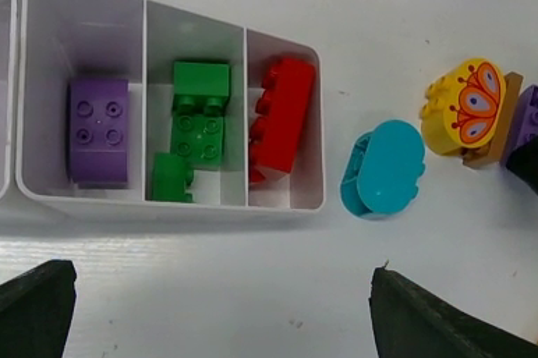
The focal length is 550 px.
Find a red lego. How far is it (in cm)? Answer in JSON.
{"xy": [289, 80], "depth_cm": 30.3}
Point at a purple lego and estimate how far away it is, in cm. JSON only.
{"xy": [96, 100], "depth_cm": 30.9}
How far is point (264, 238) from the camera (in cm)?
36.1
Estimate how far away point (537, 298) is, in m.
0.391
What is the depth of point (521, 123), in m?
0.380
